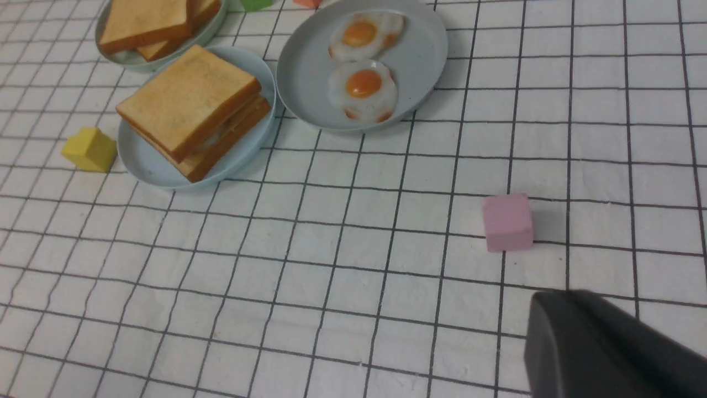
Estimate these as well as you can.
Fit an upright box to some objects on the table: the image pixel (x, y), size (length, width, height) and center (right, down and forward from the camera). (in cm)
1. pink block: [507, 220]; [3.5, 3.4, 3.8]; [12.1, 2.2, 39.5] cm

